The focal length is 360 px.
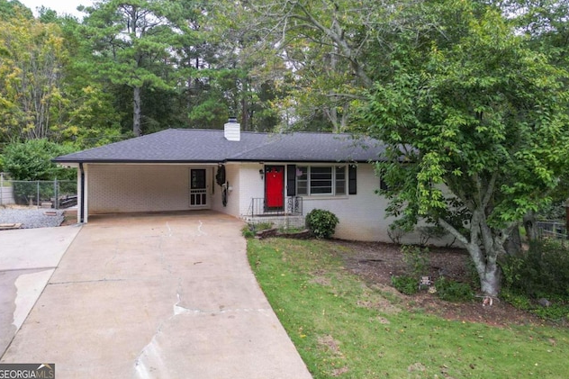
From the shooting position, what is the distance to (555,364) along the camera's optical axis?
4.78 meters

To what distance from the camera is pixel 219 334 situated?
4.75 meters

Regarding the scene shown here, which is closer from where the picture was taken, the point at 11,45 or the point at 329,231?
the point at 329,231

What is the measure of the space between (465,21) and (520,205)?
14.1 feet

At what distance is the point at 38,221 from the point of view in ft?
41.0

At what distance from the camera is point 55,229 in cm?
1121

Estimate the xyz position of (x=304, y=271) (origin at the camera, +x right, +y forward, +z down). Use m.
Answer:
(0.44, 7.87, 1.78)

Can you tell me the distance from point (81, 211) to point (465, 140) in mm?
11679

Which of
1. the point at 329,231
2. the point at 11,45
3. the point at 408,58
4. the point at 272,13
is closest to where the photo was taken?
the point at 408,58

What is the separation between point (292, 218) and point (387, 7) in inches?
264

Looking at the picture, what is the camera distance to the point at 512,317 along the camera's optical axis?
6.51 metres

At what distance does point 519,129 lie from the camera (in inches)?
259

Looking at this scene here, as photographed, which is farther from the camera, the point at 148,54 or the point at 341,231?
the point at 148,54

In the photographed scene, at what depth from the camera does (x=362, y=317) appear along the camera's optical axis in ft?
18.6

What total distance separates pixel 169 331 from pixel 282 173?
8380 millimetres

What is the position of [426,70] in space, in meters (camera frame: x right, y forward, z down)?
(2.79, 7.15, -2.34)

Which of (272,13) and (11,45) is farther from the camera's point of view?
(11,45)

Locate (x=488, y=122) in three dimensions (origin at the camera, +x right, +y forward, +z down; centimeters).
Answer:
(370, 660, -121)

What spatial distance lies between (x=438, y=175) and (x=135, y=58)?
2347cm

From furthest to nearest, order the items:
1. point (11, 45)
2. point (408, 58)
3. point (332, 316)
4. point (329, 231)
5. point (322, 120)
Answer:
1. point (322, 120)
2. point (11, 45)
3. point (329, 231)
4. point (408, 58)
5. point (332, 316)

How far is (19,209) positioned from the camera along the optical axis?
14923 mm

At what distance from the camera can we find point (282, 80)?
15.5 metres

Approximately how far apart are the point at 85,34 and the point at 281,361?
82.3ft
